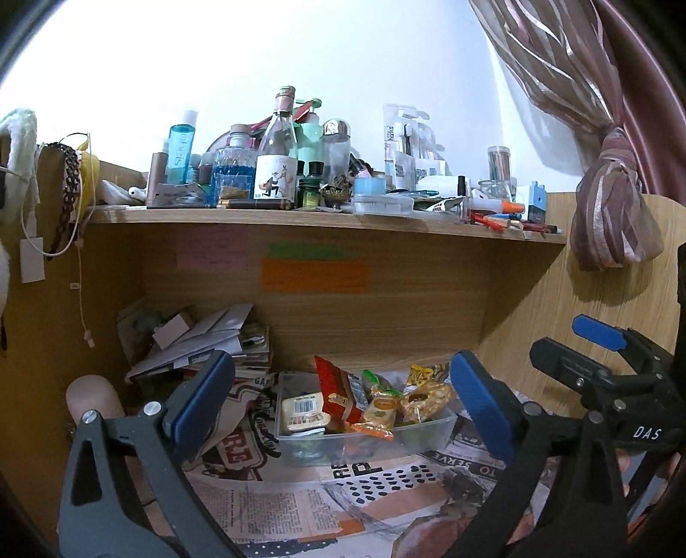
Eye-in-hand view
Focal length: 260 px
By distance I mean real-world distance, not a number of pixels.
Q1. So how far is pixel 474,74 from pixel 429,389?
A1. 75.2 cm.

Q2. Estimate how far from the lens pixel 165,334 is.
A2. 37.0 cm.

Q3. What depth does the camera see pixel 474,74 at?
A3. 47.8 cm.

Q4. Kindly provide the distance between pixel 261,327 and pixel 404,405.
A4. 29.2 cm.

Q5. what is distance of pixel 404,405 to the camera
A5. 33.5 cm.

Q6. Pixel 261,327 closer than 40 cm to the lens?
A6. No.

